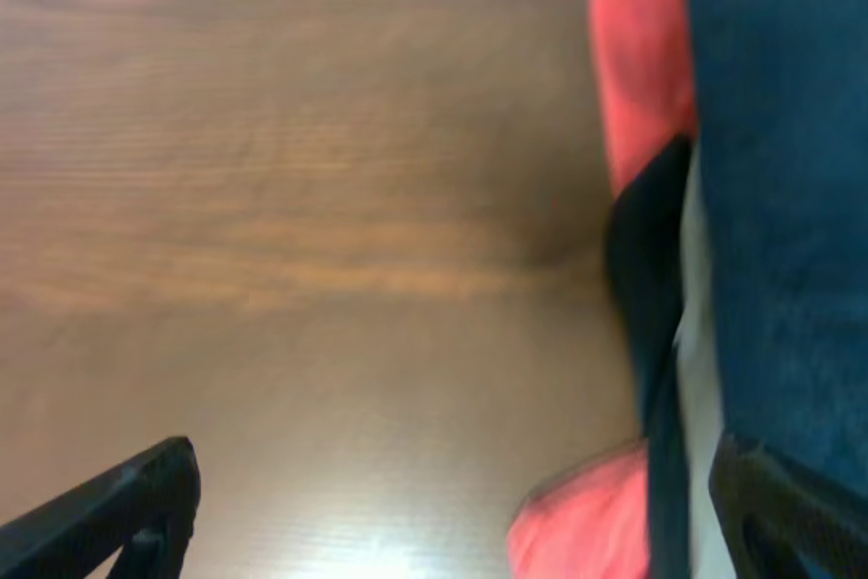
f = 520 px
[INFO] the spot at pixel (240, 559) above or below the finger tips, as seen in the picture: Below
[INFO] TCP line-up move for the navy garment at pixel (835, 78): Right: 181 millimeters; up: 60 millimeters
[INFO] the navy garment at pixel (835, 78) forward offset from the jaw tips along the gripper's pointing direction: 193 millimeters
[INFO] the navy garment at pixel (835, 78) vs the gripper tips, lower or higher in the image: Higher
